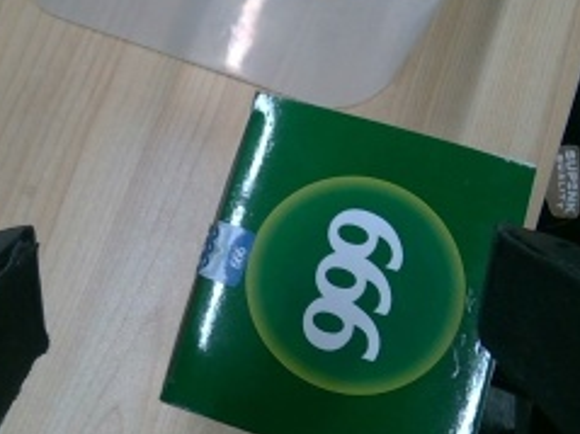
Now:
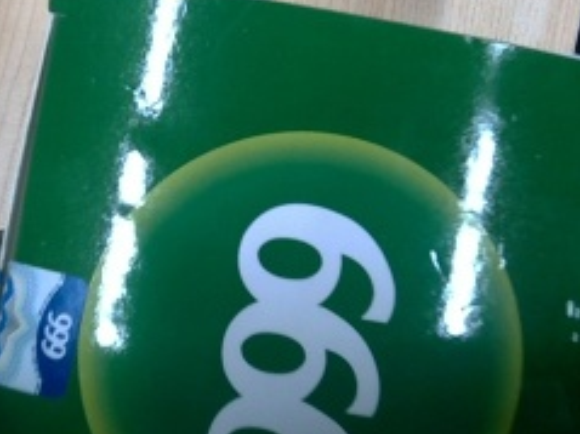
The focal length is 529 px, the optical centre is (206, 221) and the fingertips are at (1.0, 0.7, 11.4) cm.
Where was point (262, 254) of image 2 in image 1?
[340, 231]
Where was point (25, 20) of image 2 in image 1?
[189, 104]
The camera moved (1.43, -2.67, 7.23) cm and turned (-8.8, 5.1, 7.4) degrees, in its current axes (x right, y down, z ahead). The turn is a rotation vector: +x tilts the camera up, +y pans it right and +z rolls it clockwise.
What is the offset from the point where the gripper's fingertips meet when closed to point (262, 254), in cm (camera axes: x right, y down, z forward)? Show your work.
Same point in image 1: (340, 231)
Lens distortion: small
Without the rotation = (340, 231) rotated by (8.8, -5.1, -7.4) degrees = (287, 136)
Disparity in y = 136 - 254 = -118 px
Pixels from centre = 136 - 221 = -85 px
Depth = (focal length * move down - pixels from centre * move ahead) / disparity = (529 * (-2.67) - (-85) * 7.23) / (-118) = (-1412.43 - (-614.55)) / (-118) = -797.88 / (-118) = 6.8 cm
Right of the camera = (x - centre x) * depth / focal length = (262 - 206) * 6.8 / 529 = 0.7 cm
Down from the camera = (y - centre y) * depth / focal length = (254 - 221) * 6.8 / 529 = 0.4 cm
Offset = (right, down, depth) - fingertips = (0.7, 0.4, 6.8) - (1.0, 0.7, 11.4) = (-0.3, -0.3, -4.6) cm
Would the fingertips close on that exact spot? maybe
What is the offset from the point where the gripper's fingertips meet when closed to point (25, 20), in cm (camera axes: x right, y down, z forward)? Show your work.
Same point in image 1: (189, 104)
Lens distortion: small
Without the rotation = (189, 104) rotated by (8.8, -5.1, -7.4) degrees = (118, 20)
Disparity in x = 118 - 25 = 93 px
Pixels from centre = 118 - 206 = -88 px
Depth = (focal length * move right - pixels from centre * move ahead) / disparity = (529 * 1.43 - (-88) * 7.23) / 93 = (756.47 - (-636.24)) / 93 = 1392.71 / 93 = 15.0 cm
Right of the camera = (x - centre x) * depth / focal length = (25 - 206) * 15.0 / 529 = -5.1 cm
Down from the camera = (y - centre y) * depth / focal length = (20 - 221) * 15.0 / 529 = -5.7 cm
Offset = (right, down, depth) - fingertips = (-5.1, -5.7, 15.0) - (1.0, 0.7, 11.4) = (-6.1, -6.4, 3.6) cm
Would the fingertips close on that exact spot? no
